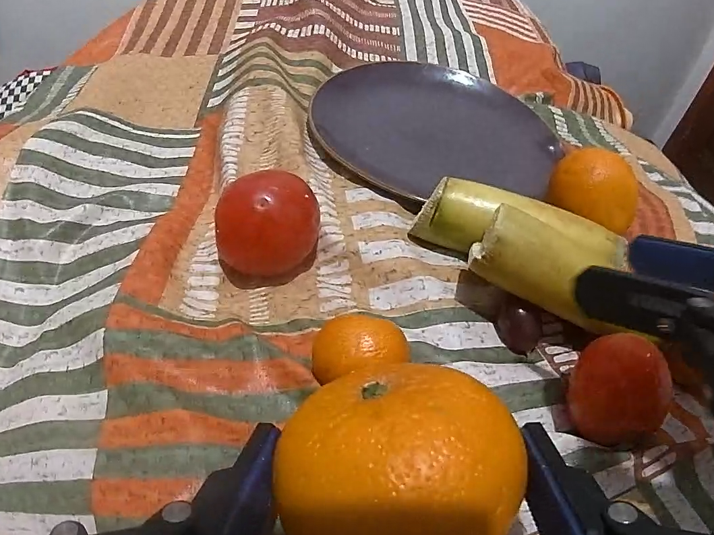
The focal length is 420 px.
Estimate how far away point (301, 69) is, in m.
0.301
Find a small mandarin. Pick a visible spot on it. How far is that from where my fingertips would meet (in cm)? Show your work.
Where the fingertips would meet: at (401, 431), depth ≈ 13.1 cm
Small mandarin: at (359, 347), depth ≈ 13.8 cm
Ahead = object depth − fingertip depth = 13.8 − 13.1 = 0.7 cm
Right of the fingertips ≈ -1.4 cm
Down from the fingertips ≈ -2.7 cm
Total distance = √(ahead² + right² + down²) = √(0.7² + (-1.4)² + (-2.7)²) = 3.1 cm
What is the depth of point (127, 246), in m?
0.170
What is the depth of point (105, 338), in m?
0.131
